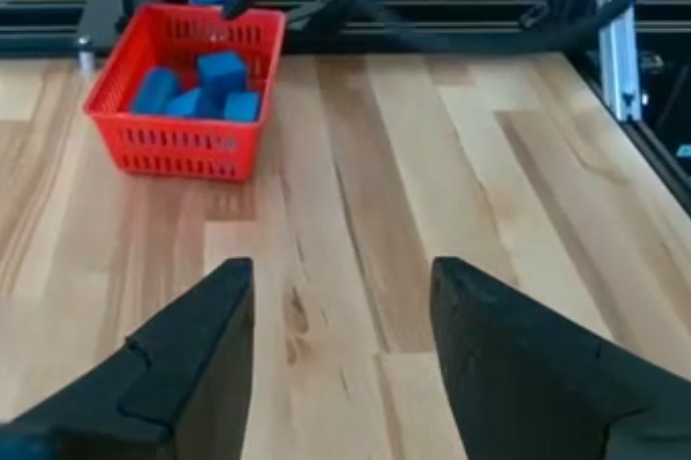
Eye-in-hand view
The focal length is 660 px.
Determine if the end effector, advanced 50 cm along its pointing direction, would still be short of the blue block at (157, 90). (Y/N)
N

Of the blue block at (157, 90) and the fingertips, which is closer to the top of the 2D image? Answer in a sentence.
The blue block at (157, 90) is nearer the top of the 2D image than the fingertips.

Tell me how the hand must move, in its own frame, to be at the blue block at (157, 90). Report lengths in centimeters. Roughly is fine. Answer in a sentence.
In the gripper's own frame, the offset from the fingertips to the blue block at (157, 90) is 11 cm to the left, 5 cm down and 37 cm forward.

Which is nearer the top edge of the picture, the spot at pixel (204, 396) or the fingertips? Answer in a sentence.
The fingertips are nearer the top of the picture than the spot at pixel (204, 396).

